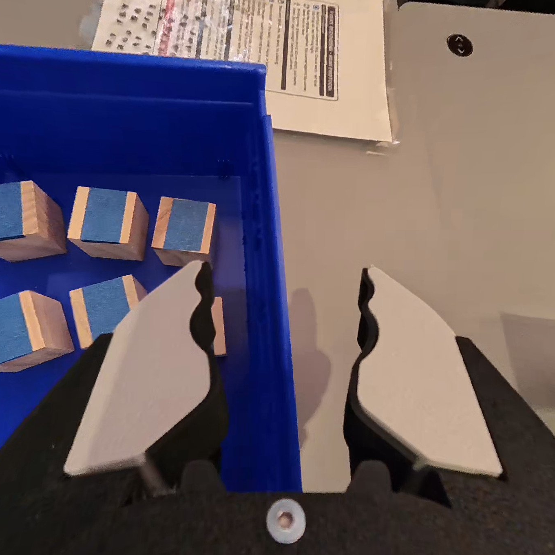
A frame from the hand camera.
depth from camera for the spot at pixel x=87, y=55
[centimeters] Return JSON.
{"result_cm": 18.9}
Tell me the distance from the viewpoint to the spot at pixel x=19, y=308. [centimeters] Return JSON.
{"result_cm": 20.9}
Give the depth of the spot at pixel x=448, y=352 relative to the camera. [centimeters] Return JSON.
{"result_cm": 8.3}
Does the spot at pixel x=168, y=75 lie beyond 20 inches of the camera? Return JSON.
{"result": false}
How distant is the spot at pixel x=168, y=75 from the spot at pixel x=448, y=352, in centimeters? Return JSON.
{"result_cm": 21.1}
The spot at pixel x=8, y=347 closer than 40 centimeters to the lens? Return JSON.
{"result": true}
